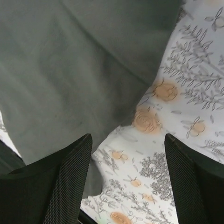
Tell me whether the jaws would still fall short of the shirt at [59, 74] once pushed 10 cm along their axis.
Nope.
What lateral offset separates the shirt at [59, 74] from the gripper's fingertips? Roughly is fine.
Left by 7 cm.
